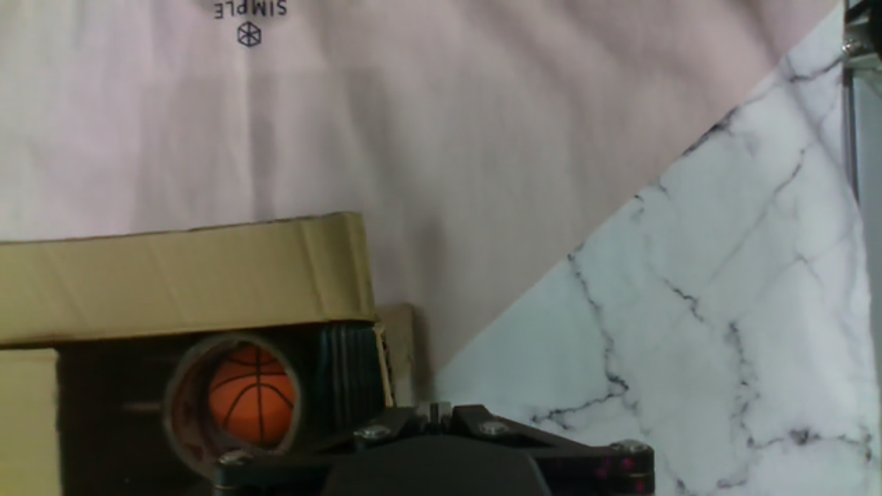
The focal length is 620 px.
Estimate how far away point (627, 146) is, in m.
0.431
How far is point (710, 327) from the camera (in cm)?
42.3
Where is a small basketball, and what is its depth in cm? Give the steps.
Position in the image: (252, 387)
Edges: (234, 435), (274, 356)
Apparent size = √((274 − 234)² + (435 − 356)²) = 89 px
Real size ≈ 5.2 cm
Depth = focal length × real size / apparent size = 620 × 5.2 / 89 = 36.2 cm
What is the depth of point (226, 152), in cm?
44.0
